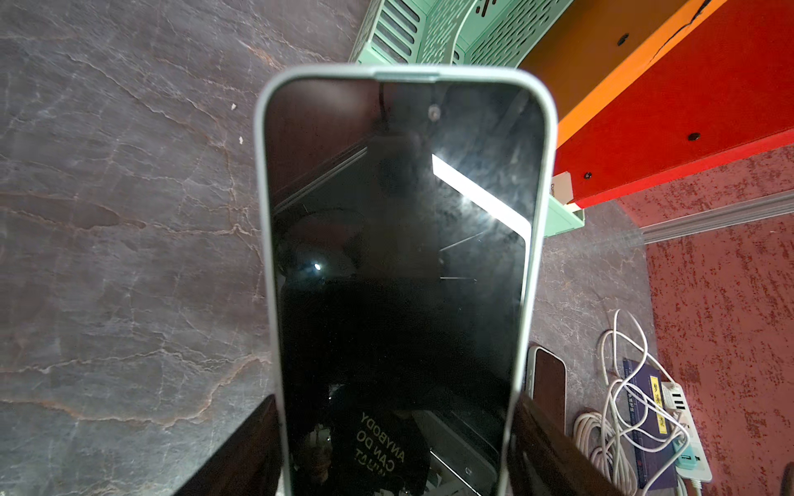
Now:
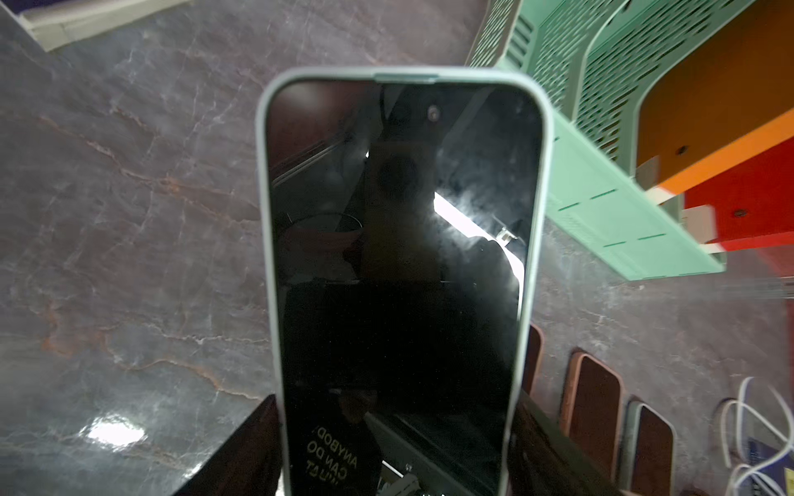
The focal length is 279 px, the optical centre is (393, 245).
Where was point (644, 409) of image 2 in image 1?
[540, 351]
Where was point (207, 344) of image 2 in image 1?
[56, 372]
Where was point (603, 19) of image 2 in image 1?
[467, 8]
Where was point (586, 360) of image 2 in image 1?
hidden
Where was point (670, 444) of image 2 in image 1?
[563, 376]
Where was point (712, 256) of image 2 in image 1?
[575, 213]
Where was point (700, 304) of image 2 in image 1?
[582, 256]
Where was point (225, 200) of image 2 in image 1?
[66, 206]
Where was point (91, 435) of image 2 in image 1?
out of view
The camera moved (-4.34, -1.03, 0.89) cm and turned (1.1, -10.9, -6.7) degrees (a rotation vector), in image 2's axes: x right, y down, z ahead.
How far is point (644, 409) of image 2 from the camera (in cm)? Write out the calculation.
Same point in image 1: (540, 351)
Lens distortion: small, but non-square pixels can throw off triangulation
Depth: about 32.5 cm
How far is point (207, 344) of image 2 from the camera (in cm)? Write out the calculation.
Same point in image 1: (56, 372)
Lens distortion: small
With the camera's turn undone = (56, 372) rotated by (-1.1, 10.9, 6.7) degrees = (152, 325)
Parallax in x = 152 - 207 = -55 px
Pixels from centre = 152 - 393 = -241 px
Depth = (focal length * move right - pixels from centre * move ahead) / parallax = (279 * (-4.34) - (-241) * 0.89) / (-55) = (-1210.86 - (-214.49)) / (-55) = -996.37 / (-55) = 18.1 cm
